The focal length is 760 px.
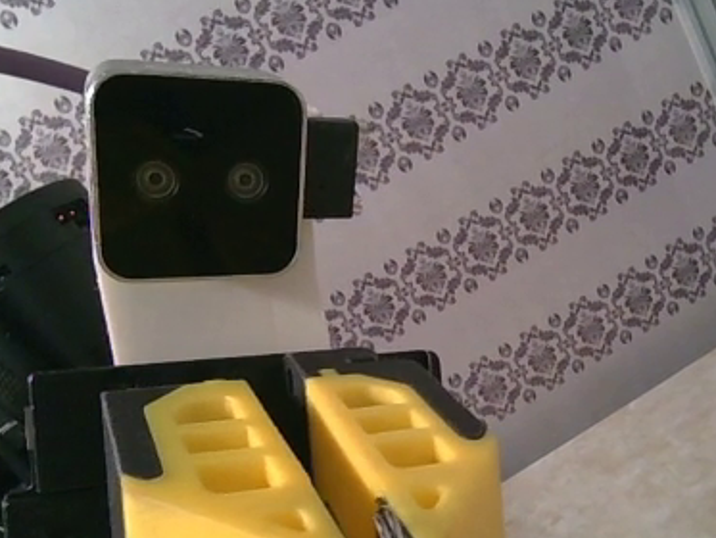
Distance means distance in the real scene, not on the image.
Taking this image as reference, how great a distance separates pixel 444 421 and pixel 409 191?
24.17 inches

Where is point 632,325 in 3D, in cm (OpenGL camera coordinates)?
(28.9, -5.9, -77.4)

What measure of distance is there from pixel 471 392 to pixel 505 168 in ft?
0.744

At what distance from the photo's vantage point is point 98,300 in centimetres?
22.8

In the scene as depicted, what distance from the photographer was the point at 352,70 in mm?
717

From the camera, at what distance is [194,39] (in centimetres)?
69.8

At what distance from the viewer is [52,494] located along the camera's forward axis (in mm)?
151

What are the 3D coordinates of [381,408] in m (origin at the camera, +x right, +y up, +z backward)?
(0.004, -0.025, -0.135)

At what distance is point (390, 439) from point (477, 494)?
0.75 inches

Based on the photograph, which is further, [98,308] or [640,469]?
[640,469]

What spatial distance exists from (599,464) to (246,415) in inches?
23.35

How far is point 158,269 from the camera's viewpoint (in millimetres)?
161

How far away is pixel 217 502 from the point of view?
10.2cm

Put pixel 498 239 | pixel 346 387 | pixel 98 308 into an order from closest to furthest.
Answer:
pixel 346 387, pixel 98 308, pixel 498 239

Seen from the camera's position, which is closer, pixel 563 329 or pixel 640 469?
pixel 640 469

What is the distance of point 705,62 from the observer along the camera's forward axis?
75.0 cm

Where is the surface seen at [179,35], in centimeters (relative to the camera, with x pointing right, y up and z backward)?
(-15.5, 20.3, -69.6)

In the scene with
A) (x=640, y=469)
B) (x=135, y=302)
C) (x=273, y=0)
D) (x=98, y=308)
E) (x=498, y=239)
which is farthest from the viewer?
(x=498, y=239)

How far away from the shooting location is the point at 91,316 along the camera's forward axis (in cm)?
22.6

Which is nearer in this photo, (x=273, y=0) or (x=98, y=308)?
(x=98, y=308)

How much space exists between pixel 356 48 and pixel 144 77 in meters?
0.591

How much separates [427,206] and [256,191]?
582 mm

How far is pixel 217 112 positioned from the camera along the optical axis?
0.156 m
